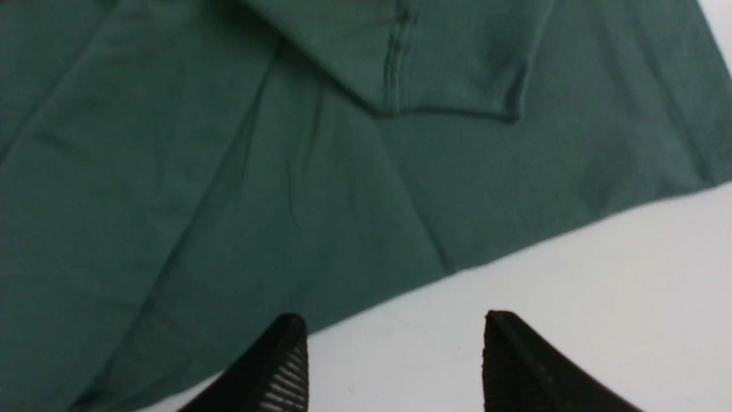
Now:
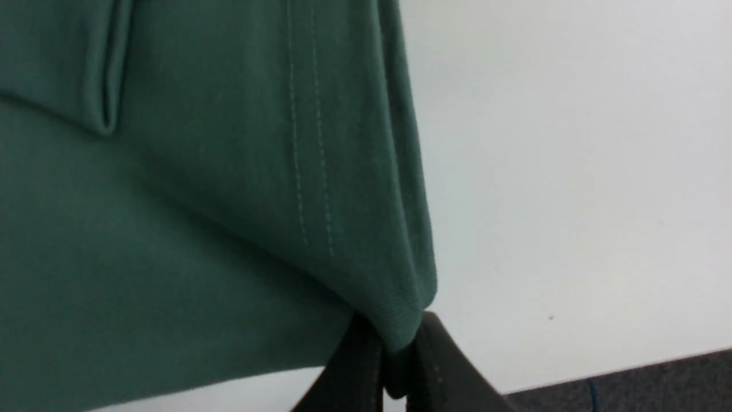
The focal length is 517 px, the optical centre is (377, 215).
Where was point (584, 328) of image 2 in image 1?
out of view
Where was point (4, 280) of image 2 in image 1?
out of view
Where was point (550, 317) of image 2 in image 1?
out of view
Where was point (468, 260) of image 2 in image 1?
out of view
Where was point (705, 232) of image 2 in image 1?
out of view
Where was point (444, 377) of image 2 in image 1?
on the gripper
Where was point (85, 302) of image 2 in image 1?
out of view
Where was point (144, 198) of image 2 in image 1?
out of view
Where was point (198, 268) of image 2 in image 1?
out of view
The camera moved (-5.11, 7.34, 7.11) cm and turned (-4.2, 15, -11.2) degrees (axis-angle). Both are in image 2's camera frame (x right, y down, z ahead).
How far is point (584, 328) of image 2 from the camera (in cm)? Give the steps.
Match in image 1: out of view, so can't triangulate
Depth ~ 22.3 cm
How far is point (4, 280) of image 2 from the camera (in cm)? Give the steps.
Match in image 1: out of view, so can't triangulate
Depth ~ 16.8 cm
